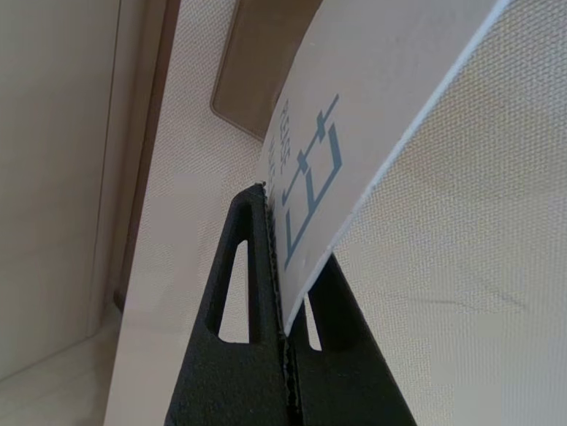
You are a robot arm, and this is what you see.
Input: what is distance of the point at 495,235 to the camera
Answer in cm.
Output: About 18.9 cm
Input: what is distance of the point at 405,227 to the camera
Answer in cm.
Output: About 20.4 cm
Input: what is distance of the point at 551,221 to the camera
Answer in cm.
Output: About 17.7 cm
